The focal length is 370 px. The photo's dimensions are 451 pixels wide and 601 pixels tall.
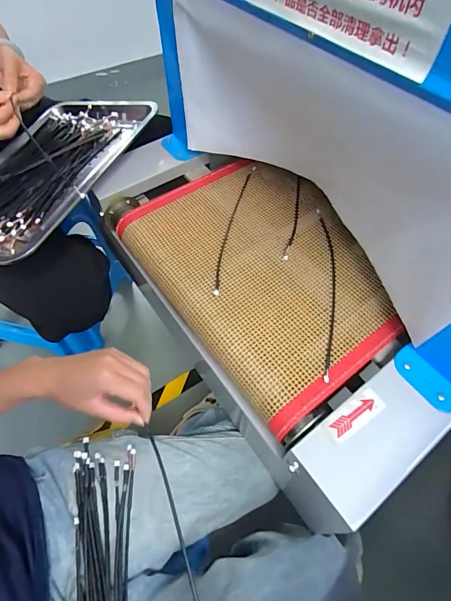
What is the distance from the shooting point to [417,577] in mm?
725

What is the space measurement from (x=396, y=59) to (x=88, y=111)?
0.632 m

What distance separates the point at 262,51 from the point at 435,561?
925 mm

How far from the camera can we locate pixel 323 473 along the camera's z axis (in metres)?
0.379

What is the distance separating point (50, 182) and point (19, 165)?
113mm

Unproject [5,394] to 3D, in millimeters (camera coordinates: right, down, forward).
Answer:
(-217, 91, 373)

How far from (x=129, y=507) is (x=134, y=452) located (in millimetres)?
59

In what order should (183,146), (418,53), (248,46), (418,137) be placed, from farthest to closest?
(183,146)
(248,46)
(418,137)
(418,53)

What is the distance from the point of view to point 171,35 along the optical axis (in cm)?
54.7

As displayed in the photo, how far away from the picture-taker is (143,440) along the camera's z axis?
527 millimetres

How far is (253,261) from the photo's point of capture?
0.533m

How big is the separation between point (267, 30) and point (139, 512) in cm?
55.5

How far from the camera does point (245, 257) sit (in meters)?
0.536

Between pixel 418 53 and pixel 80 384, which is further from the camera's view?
pixel 80 384

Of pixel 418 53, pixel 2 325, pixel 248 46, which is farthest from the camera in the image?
pixel 2 325

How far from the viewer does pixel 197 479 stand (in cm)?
49.7

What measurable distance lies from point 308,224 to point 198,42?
1.020 ft

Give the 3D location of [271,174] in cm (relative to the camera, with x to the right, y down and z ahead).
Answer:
(8.1, -22.6, 62.8)

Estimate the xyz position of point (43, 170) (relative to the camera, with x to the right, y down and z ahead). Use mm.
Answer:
(-313, -226, 610)

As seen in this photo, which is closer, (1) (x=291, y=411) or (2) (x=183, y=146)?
(1) (x=291, y=411)

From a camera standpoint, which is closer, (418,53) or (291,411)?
(418,53)

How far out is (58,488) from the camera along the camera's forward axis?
43.4cm

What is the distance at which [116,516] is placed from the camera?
441 mm
